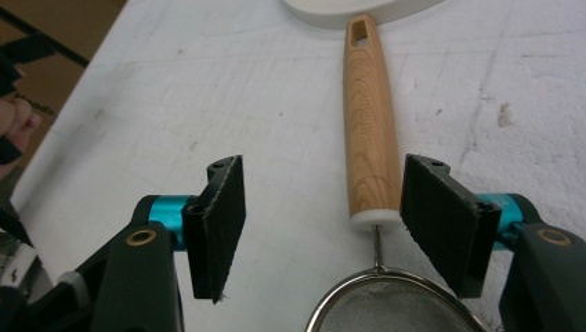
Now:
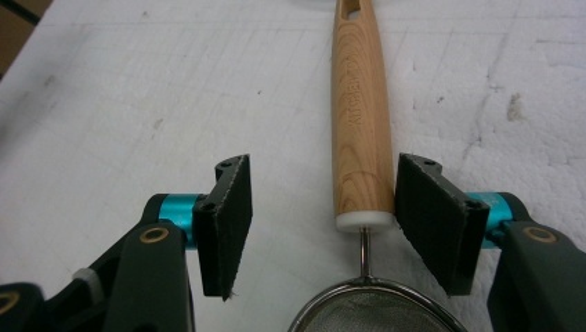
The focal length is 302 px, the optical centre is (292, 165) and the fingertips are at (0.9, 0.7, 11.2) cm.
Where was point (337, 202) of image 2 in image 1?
[352, 203]
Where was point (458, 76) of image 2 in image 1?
[453, 90]
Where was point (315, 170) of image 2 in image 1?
[331, 179]
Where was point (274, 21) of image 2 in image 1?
[292, 51]
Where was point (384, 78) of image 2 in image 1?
[390, 95]
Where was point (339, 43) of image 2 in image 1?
[349, 67]
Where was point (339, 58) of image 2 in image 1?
[350, 80]
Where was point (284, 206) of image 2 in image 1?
[304, 212]
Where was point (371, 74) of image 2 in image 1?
[378, 92]
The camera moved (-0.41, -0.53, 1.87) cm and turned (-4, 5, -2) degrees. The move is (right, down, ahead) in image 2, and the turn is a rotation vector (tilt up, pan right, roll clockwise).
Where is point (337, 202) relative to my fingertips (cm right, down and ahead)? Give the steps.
In image 1: (352, 203)
Lens distortion: small
Without the rotation = (352, 203) rotated by (4, -5, 2) degrees = (324, 183)
Parallax in y = 183 - 202 = -19 px
Pixels from centre = 183 - 165 = 18 px
Depth = (focal length * move down - pixels from centre * move ahead) / parallax = (302 * (-0.53) - 18 * 1.87) / (-19) = (-160.06 - 33.66) / (-19) = -193.72 / (-19) = 10.2 cm
Right of the camera = (x - centre x) * depth / focal length = (337 - 292) * 10.2 / 302 = 1.5 cm
Down from the camera = (y - centre y) * depth / focal length = (202 - 165) * 10.2 / 302 = 1.2 cm
Offset = (right, down, depth) - fingertips = (1.5, 1.2, 10.2) - (0.9, 0.7, 11.2) = (0.6, 0.5, -1.0) cm
Between the fingers? yes
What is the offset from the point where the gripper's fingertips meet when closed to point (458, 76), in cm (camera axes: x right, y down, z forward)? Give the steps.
In image 1: (453, 90)
Lens distortion: small
Without the rotation = (453, 90) rotated by (4, -5, 2) degrees = (426, 76)
Parallax in x = 426 - 458 = -32 px
Pixels from centre = 426 - 292 = 134 px
Depth = (focal length * move right - pixels from centre * move ahead) / parallax = (302 * (-0.41) - 134 * 1.87) / (-32) = (-123.82 - 250.58) / (-32) = -374.4 / (-32) = 11.7 cm
Right of the camera = (x - centre x) * depth / focal length = (458 - 292) * 11.7 / 302 = 6.4 cm
Down from the camera = (y - centre y) * depth / focal length = (76 - 165) * 11.7 / 302 = -3.4 cm
Offset = (right, down, depth) - fingertips = (6.4, -3.4, 11.7) - (0.9, 0.7, 11.2) = (5.5, -4.1, 0.5) cm
Between the fingers? no
